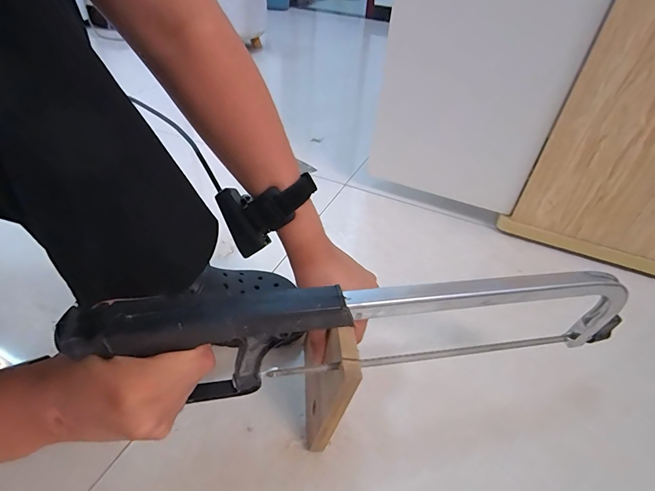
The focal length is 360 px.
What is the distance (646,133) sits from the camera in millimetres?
537

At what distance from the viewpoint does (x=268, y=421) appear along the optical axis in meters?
0.40

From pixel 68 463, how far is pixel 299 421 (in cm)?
22.8

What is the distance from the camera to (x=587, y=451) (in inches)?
16.07

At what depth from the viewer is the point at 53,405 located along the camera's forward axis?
21.2 cm

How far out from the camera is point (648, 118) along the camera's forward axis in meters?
0.52

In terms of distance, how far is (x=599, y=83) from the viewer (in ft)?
1.63

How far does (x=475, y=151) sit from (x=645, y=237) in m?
0.34

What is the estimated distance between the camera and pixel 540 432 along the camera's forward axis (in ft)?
1.38

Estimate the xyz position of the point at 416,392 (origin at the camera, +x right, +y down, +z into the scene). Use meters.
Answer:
(0.110, 0.181, 0.445)

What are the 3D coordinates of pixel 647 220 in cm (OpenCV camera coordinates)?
(54.1, -4.2, 61.3)

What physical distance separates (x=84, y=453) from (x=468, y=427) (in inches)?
16.21

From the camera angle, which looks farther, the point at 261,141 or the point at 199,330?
the point at 261,141

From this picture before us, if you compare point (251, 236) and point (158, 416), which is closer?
point (158, 416)

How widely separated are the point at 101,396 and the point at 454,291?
0.23 meters

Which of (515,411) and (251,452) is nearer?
(251,452)

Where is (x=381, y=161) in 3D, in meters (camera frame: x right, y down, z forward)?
(0.109, -0.171, 0.732)

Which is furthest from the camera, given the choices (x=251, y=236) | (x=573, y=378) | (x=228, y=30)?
(x=573, y=378)

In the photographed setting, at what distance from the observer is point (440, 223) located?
0.74m

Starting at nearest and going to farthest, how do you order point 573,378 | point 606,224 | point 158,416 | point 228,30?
point 158,416
point 228,30
point 573,378
point 606,224

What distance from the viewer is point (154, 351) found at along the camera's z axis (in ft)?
0.70

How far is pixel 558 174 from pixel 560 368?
0.33 metres

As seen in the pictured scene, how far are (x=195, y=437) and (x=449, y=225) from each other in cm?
58.4
